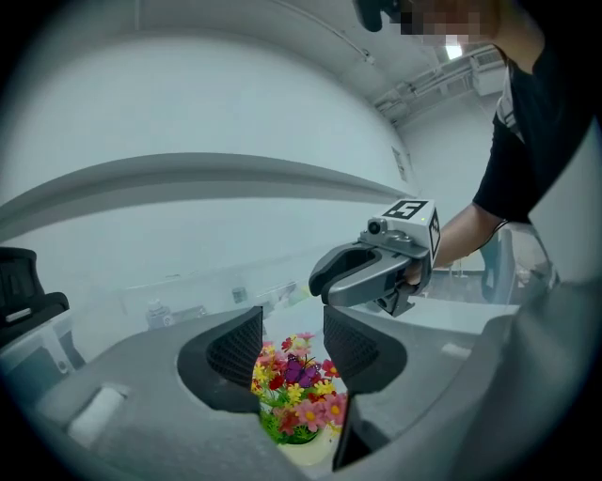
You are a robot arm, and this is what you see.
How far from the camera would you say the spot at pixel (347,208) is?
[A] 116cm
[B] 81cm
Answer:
A
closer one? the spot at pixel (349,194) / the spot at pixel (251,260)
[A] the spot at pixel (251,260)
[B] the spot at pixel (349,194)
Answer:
A
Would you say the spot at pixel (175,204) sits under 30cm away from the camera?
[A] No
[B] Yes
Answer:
A
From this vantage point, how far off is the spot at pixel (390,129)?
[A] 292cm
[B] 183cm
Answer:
B
